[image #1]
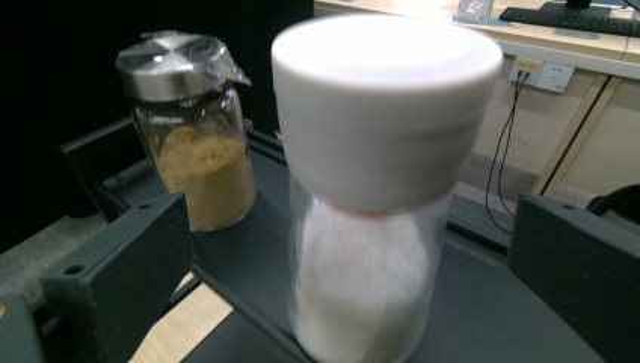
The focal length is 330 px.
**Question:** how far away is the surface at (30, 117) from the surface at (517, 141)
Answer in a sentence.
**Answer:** Going straight from the surface at (517, 141) to the surface at (30, 117) covers 1.95 meters.

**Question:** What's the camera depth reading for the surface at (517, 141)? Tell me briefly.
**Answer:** The surface at (517, 141) is at a depth of 1.60 meters.

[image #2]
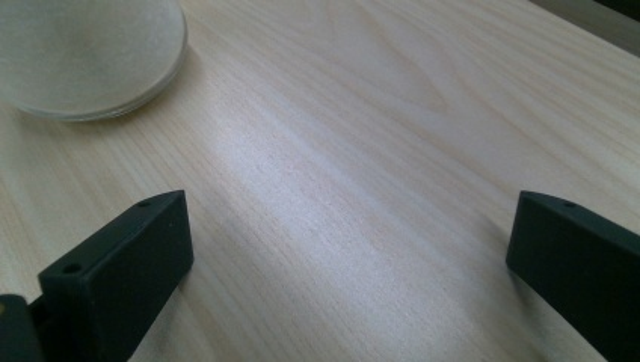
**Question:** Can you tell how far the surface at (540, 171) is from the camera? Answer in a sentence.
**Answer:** Along the camera's viewing axis, the surface at (540, 171) is 0.15 meters out.

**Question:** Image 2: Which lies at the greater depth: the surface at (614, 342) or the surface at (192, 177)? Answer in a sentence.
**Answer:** When the surface at (614, 342) and the surface at (192, 177) are compared by camera distance, the farther is the surface at (192, 177).

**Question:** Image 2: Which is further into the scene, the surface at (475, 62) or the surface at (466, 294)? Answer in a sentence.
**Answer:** Of the surface at (475, 62) and the surface at (466, 294), the camera is farther from the surface at (475, 62).

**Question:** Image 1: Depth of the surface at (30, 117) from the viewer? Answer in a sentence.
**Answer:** The z-distance from the camera to the surface at (30, 117) is 1.00 meters.

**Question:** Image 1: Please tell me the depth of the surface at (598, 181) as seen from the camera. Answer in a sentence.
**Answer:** The surface at (598, 181) appears at a camera distance of 1.46 meters.

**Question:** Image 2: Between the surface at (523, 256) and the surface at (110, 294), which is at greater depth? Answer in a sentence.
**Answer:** From the camera's viewpoint, the farther of the surface at (523, 256) and the surface at (110, 294) is the surface at (523, 256).

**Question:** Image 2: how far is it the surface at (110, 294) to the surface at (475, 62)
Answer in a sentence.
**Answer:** The vector from the surface at (110, 294) to the surface at (475, 62) has a length of 0.20 meters.

